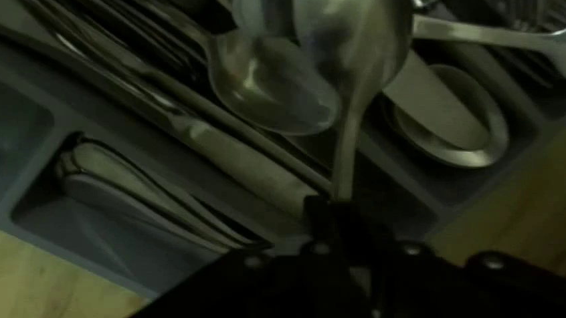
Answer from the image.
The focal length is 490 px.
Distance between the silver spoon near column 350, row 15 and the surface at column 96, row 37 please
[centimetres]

Approximately 10.8 cm.

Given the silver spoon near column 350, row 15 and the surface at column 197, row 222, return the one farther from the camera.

The surface at column 197, row 222.

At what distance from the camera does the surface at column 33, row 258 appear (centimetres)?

Approximately 28.4 cm.

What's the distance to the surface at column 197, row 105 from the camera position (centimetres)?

Approximately 22.7 cm.

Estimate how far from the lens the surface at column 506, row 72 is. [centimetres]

Approximately 22.9 cm.

